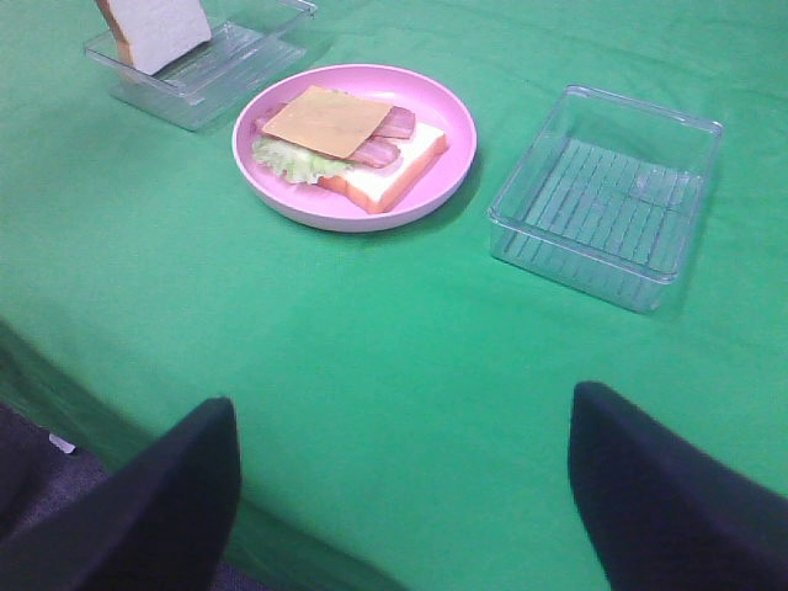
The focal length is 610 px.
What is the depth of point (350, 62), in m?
0.632
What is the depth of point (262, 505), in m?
0.358
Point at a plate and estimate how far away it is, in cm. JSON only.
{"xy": [308, 203], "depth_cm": 49.4}
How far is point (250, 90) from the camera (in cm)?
59.2
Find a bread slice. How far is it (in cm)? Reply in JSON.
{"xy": [154, 31], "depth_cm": 60.6}
